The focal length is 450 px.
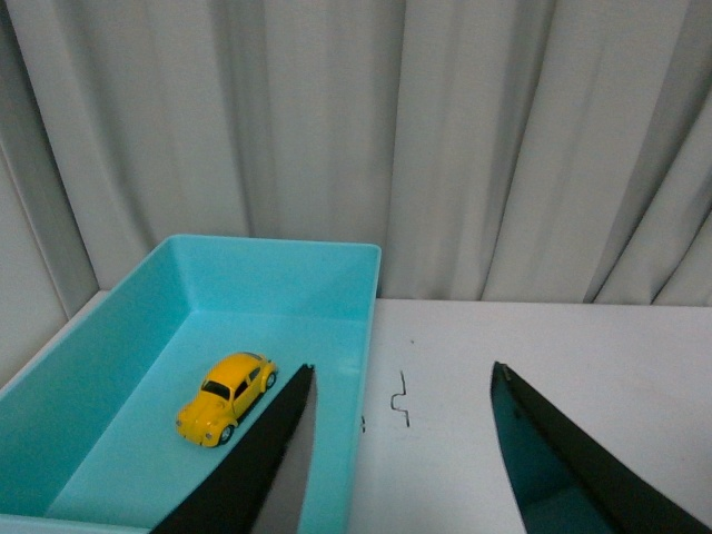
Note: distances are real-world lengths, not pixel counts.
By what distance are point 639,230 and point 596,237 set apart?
1.86 inches

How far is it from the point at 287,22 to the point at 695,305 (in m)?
0.594

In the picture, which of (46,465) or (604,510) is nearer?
(604,510)

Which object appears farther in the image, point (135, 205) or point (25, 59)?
point (135, 205)

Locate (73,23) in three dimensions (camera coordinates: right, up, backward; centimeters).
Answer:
(-26.1, 23.1, -40.7)

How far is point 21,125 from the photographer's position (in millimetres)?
451

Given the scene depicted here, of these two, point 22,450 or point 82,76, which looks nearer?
point 22,450

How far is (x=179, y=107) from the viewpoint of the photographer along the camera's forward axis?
17.22 inches

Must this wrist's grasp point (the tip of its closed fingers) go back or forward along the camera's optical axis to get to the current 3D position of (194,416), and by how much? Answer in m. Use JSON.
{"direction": "forward", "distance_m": 0.270}

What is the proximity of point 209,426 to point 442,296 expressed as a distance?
0.326 metres

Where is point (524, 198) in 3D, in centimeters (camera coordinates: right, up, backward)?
(18.2, 8.0, -47.6)

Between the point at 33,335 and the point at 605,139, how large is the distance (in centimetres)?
63.8

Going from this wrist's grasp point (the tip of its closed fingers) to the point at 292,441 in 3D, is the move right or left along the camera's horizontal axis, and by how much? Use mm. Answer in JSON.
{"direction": "left", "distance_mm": 20}

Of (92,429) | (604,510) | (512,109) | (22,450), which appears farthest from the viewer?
(512,109)

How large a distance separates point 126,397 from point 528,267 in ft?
1.515

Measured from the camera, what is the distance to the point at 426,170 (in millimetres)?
469

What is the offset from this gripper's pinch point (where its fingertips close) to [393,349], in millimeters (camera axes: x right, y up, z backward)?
(33, -63, -390)

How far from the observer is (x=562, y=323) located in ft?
1.764

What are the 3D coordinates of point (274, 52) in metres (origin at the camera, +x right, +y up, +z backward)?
(-0.076, 0.206, -0.411)

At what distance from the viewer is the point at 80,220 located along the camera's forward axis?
0.528m

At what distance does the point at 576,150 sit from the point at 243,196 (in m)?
0.351

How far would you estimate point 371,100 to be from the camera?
43.9 cm

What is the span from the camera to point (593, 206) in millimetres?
478

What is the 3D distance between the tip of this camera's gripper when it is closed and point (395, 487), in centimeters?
29.5

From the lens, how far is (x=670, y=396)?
0.445 m

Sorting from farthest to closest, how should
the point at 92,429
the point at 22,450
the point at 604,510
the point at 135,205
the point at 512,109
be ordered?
the point at 135,205 > the point at 512,109 > the point at 92,429 > the point at 22,450 > the point at 604,510

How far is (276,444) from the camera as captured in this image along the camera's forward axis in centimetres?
7.3
